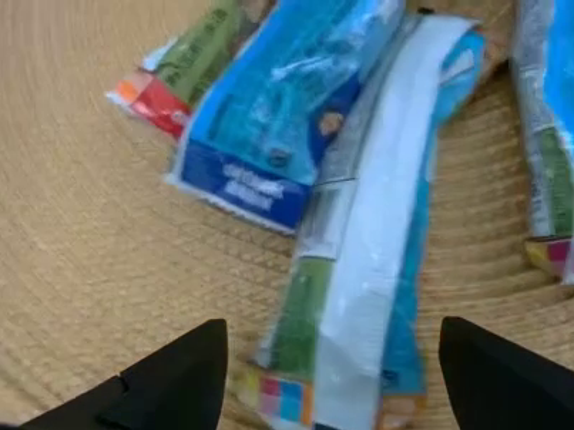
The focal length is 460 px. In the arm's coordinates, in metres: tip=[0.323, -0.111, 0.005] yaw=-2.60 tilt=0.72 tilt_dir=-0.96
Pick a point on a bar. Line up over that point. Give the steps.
Bar: at (356, 271)
Spot straight below the gripper: (338, 341)
Offset right in the image ≈ 0.004 m
Offset up in the image ≈ 0.013 m
Image right, in the arm's axes = (cos(yaw), sin(yaw)) = (cos(-2.60), sin(-2.60)) = (-0.857, -0.516)
Image up, in the arm's axes = (-sin(yaw), cos(yaw)) = (0.516, -0.857)
Move = offset right × image right + offset up × image up = 0.004 × (-0.857, -0.516) + 0.013 × (0.516, -0.857) = (0.003, -0.013) m
New position = tip + move = (0.323, -0.111) + (0.003, -0.013) = (0.326, -0.124) m
Distance to move = √(0.003² + (-0.013)²) = 0.013 m
Lined up before moving (within 0.02 m)? 0.013 < 0.02, so yes
